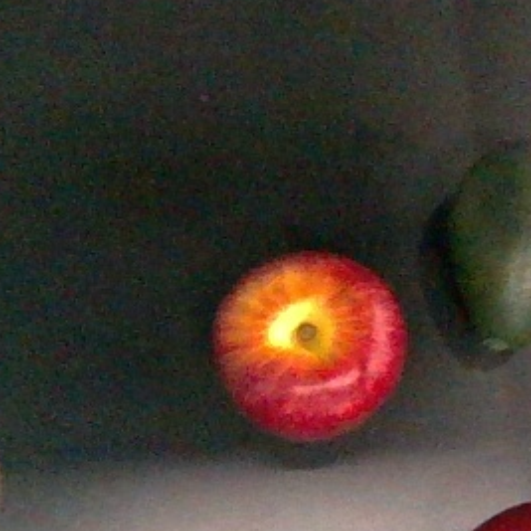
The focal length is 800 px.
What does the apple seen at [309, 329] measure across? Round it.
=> 0.07 m
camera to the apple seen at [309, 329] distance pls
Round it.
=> 0.29 m
